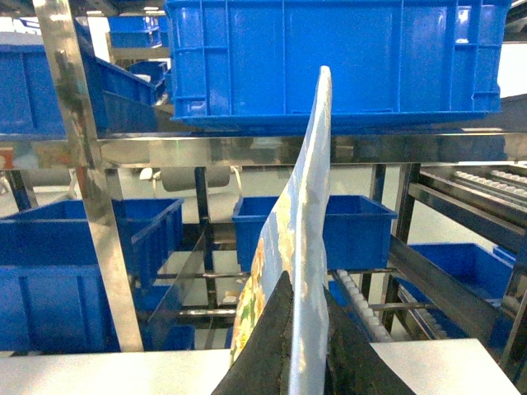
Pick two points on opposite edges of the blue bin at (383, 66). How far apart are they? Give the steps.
Real size ≈ 39.0 cm
Endpoints: (177, 66), (497, 66)
Size in pixels = 497 - 177 = 320 px
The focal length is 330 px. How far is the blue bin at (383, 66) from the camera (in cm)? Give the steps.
Distance from the camera = focal length × real size / size in pixels = 330 × 39.0 / 320 = 40.2 cm
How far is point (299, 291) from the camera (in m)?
0.081
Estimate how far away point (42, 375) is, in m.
0.506
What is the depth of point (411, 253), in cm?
96.2
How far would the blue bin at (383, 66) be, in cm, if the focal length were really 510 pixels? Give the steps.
Distance from the camera = focal length × real size / size in pixels = 510 × 39.0 / 320 = 62.2 cm
